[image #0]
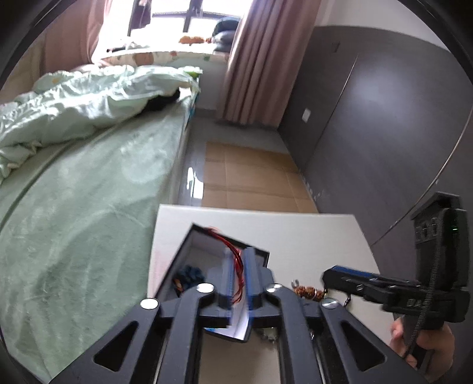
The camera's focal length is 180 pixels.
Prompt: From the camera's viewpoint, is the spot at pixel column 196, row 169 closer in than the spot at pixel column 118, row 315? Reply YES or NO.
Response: NO

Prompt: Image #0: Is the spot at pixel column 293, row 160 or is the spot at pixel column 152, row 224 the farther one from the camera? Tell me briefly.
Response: Probably the spot at pixel column 293, row 160.

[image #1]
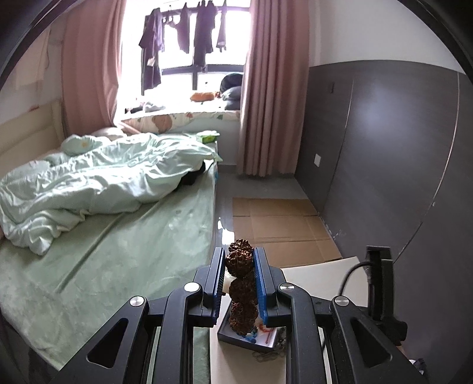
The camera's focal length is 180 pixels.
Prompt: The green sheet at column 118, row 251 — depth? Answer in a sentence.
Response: It's 17.2 inches away.

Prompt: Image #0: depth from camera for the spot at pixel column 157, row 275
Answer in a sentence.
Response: The depth is 8.4 inches.

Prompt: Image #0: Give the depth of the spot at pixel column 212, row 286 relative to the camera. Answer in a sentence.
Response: I'd estimate 3.1 inches.

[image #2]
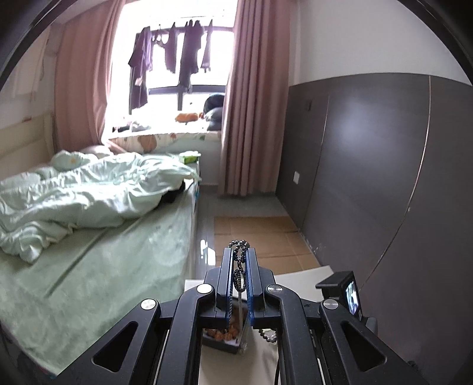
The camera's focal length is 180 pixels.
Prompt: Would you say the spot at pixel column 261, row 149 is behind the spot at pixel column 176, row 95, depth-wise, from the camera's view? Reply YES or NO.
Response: NO

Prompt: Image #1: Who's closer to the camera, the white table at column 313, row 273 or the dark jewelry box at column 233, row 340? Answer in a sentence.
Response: The dark jewelry box sits closer.

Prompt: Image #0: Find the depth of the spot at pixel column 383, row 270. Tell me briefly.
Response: 20.9 inches, roughly.

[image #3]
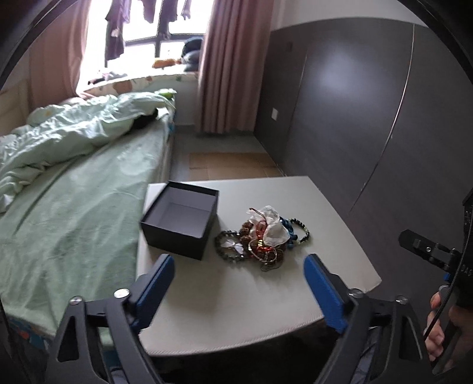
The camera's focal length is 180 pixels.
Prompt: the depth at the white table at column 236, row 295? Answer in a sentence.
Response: The depth is 9.5 inches.

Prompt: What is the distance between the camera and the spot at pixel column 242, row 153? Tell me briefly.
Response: Estimated at 58.5 inches.

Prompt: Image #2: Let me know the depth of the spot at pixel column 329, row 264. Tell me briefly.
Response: Depth: 38.7 inches.

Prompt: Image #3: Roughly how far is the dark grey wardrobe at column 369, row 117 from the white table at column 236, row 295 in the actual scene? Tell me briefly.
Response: Roughly 31.1 inches in a straight line.

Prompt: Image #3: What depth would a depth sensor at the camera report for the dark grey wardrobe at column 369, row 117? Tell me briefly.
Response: Roughly 21.2 inches.

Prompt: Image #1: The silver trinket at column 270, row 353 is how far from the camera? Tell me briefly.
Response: 10.3 inches or so.

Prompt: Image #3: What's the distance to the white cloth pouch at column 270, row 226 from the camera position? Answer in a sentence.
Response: The white cloth pouch at column 270, row 226 sits about 12.0 inches away.

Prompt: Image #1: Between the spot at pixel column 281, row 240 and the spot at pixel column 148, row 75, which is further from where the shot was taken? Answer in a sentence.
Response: My answer is the spot at pixel column 148, row 75.

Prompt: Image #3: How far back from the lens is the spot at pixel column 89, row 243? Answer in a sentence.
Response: The depth is 10.0 inches.

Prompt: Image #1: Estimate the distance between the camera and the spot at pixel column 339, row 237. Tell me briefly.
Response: Roughly 41.8 inches from the viewpoint.

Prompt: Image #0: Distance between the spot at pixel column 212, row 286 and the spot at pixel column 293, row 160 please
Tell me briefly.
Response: Straight line: 56.0 inches.

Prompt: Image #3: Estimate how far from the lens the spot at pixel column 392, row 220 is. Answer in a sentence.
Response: It's about 19.4 inches away.

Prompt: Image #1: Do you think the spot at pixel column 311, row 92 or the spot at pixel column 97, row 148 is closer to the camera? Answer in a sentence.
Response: The spot at pixel column 97, row 148 is nearer the lens.

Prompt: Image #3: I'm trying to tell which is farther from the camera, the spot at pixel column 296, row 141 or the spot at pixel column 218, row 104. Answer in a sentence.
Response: It's the spot at pixel column 218, row 104.

